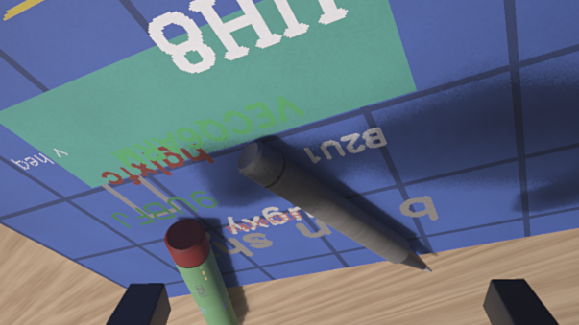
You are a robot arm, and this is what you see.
Question: Tell me which is closer to the gripper: the pen located at [325, 204] or the marker located at [200, 270].
Answer: The pen.

Question: Looking down from my wrist, is point [54, 207] off to my left? Reply YES or NO.
Answer: YES.

Question: Which direction and how far sideways to align the fingertips with point [298, 197]?
Answer: 0.008 m to the left.

Question: Would moving the gripper 0.08 m in its pointing direction leave it still before point [54, 207]? Reply YES or NO.
Answer: NO.

